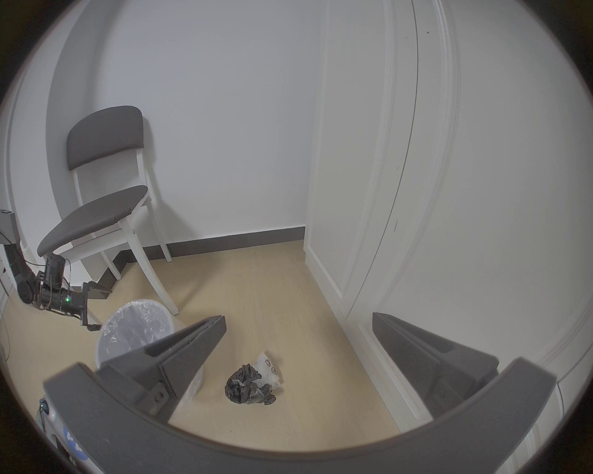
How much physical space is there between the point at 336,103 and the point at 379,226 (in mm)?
354

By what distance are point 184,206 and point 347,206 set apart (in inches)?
29.13

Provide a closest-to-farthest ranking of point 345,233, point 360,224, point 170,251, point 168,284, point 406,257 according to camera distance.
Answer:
point 406,257, point 360,224, point 345,233, point 168,284, point 170,251

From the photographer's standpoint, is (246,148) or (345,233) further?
(246,148)

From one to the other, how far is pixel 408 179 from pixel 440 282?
171 mm

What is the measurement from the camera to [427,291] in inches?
8.21

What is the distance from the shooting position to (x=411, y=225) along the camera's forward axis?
0.231 m

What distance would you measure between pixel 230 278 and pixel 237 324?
24.6cm

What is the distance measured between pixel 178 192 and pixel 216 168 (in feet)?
0.707

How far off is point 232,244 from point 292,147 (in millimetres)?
604

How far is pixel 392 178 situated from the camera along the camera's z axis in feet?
0.829

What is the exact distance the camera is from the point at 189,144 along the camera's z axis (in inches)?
21.60

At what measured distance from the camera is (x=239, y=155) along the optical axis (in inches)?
25.66

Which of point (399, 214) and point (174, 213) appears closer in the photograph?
point (399, 214)

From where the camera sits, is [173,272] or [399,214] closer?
[399,214]

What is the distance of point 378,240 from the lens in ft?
1.022

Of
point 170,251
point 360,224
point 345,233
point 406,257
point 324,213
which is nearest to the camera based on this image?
point 406,257

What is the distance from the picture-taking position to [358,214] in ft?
1.189

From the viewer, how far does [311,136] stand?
70.4cm

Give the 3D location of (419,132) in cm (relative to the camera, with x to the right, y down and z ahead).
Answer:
(18.8, -16.1, 17.9)

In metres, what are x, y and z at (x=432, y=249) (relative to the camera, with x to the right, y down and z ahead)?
(0.207, 0.018, 0.198)

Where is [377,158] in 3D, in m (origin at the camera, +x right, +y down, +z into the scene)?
(0.159, -0.156, 0.276)

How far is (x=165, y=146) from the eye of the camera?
507 millimetres
